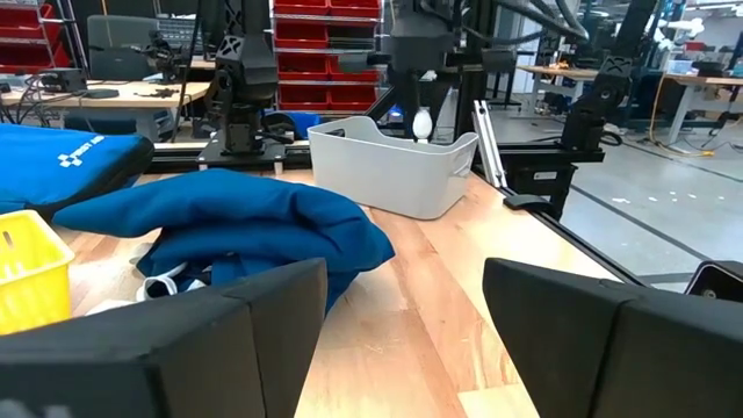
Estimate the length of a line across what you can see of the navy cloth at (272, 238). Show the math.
Physical size ≈ 22.0 cm
Endpoints: (77, 203), (388, 259)
Apparent size = √((388 − 77)² + (259 − 203)²) = 316 px
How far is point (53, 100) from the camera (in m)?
1.464
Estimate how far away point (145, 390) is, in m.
0.041
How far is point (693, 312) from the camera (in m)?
0.056
